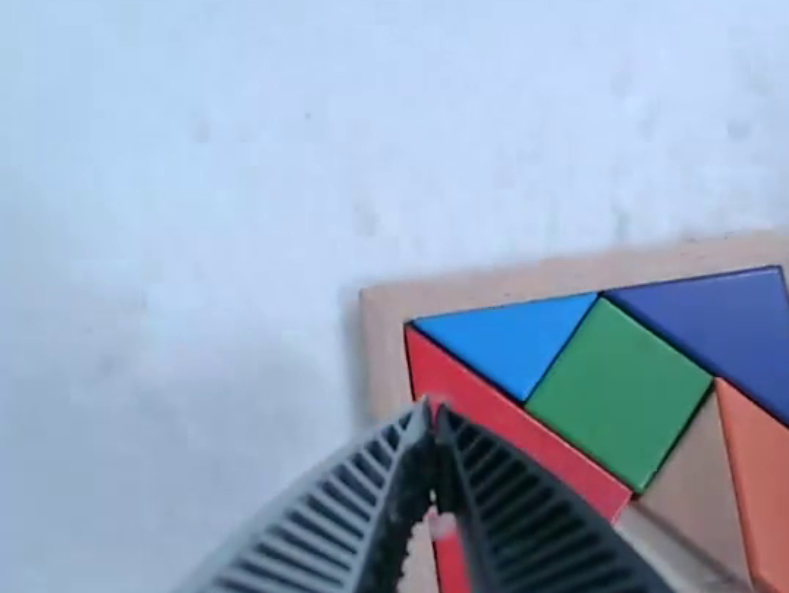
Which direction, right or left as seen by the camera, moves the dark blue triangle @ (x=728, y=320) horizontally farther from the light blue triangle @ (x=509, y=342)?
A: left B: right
B
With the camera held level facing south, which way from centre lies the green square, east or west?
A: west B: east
A
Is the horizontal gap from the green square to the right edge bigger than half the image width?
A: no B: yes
A
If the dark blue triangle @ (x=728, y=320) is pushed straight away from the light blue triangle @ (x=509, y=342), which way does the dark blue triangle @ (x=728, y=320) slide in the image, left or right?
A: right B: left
A
